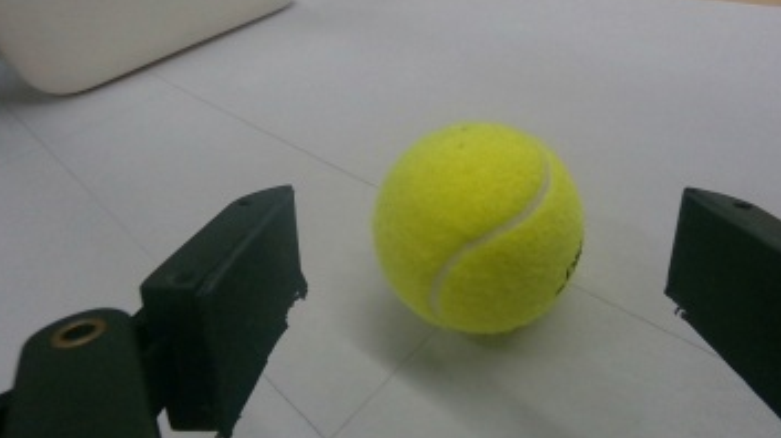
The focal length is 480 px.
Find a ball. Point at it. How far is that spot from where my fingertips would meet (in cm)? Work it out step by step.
Where the fingertips would meet: pixel (477, 217), depth ≈ 11.2 cm
Ball: pixel (478, 226), depth ≈ 12.6 cm
Forward = object depth - fingertip depth = 12.6 - 11.2 = 1.4 cm
Right of the fingertips ≈ 0.1 cm
Down from the fingertips ≈ 0.3 cm
Straight-line distance = √(forward² + right² + down²) = √(1.4² + 0.1² + 0.3²) = 1.4 cm
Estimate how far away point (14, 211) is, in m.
0.257
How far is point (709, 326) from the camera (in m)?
0.089
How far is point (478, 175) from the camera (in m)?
0.129
